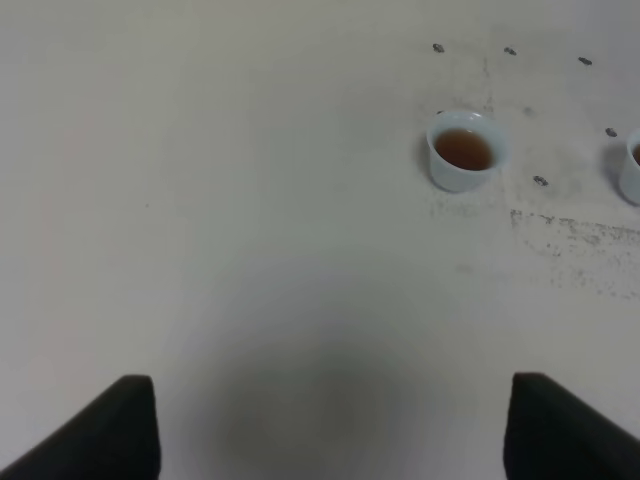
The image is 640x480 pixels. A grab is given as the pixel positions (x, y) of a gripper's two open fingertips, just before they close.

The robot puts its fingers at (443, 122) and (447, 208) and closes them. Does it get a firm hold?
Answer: Yes

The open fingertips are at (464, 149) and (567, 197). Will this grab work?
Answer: No

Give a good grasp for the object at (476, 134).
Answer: [[406, 145], [510, 186]]

